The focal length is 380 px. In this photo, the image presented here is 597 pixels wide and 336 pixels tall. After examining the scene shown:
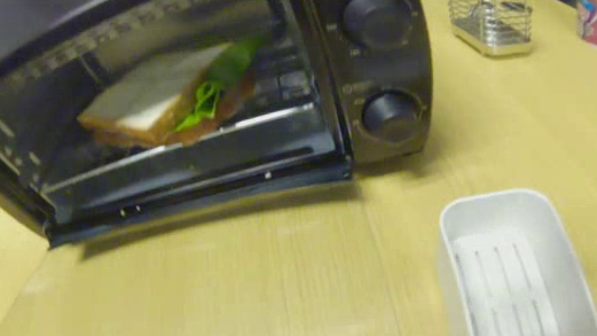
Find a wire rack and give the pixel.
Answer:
(491, 14)

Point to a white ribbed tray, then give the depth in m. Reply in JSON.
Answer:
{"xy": [521, 308], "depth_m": 0.181}

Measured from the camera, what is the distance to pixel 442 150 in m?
0.299

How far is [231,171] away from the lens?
0.272m

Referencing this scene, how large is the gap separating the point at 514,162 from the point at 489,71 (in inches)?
6.52

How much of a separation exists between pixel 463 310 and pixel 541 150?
20.3cm

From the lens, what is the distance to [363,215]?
0.872 feet

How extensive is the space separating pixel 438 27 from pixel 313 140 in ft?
1.195

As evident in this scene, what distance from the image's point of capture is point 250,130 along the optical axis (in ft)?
0.857

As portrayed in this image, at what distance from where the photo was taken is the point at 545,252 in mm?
187

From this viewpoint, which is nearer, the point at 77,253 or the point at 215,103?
the point at 215,103

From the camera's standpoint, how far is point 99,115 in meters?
0.259

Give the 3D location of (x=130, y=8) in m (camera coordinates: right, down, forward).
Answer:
(-0.085, -0.103, 0.172)

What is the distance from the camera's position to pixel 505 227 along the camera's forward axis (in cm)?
21.6

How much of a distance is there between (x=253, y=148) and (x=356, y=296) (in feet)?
0.449

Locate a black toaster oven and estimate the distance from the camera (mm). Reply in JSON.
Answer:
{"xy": [364, 49], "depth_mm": 198}

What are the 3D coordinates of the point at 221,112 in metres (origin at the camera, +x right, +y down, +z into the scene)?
(-0.053, -0.046, 0.261)

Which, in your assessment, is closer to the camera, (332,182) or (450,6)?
(332,182)

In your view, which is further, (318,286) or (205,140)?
(205,140)

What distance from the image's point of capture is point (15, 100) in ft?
0.792
